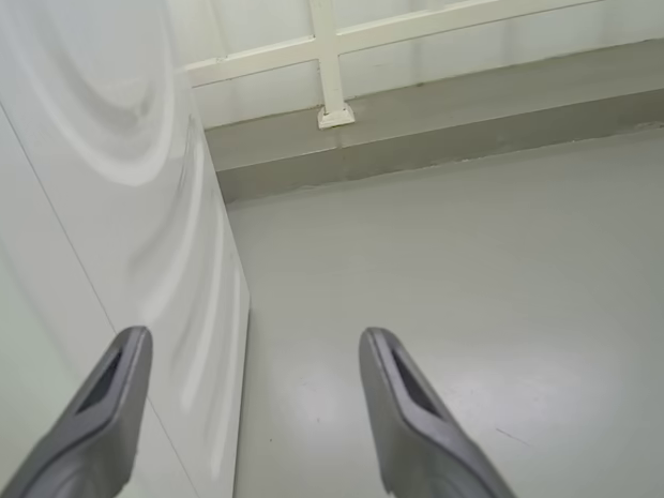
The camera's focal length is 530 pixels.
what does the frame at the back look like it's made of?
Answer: It looks like painted metal.
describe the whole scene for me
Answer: Two grey gripper fingers point into the view over a smooth, slightly shiny grey floor. A glossy white panel with wavy ripples fills the left side. At the back there's a low ledge with a cream-painted rail frame standing on it, in front of a pale background.
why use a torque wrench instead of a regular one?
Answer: It lets you tighten a fastener to a set torque so you don't over- or under-tighten it.
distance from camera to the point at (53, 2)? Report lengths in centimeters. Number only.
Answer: 30.3
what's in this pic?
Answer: A gripper's view of a plain grey floor, with a rippled white panel on the left and a light-coloured railing along the back.
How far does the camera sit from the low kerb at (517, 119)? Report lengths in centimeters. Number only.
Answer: 105.8
